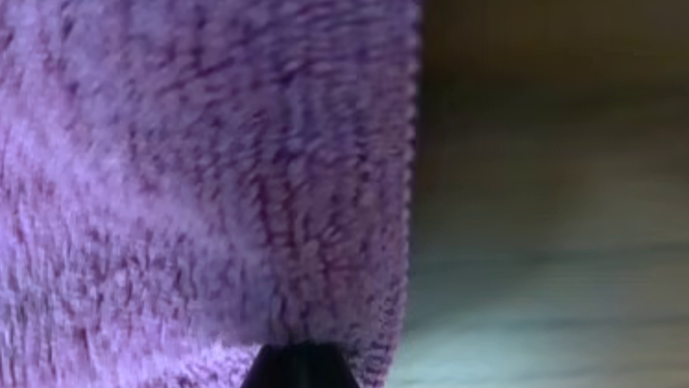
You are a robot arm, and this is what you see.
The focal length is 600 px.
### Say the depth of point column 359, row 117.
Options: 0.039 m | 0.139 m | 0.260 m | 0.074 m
0.074 m

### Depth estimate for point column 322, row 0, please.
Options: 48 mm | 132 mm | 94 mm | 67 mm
67 mm

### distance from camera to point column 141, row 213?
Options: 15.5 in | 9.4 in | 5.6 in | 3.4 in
3.4 in

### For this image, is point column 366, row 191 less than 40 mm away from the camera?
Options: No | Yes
No

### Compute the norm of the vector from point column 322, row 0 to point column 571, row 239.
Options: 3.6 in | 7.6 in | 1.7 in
1.7 in

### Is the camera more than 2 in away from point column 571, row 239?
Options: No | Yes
Yes

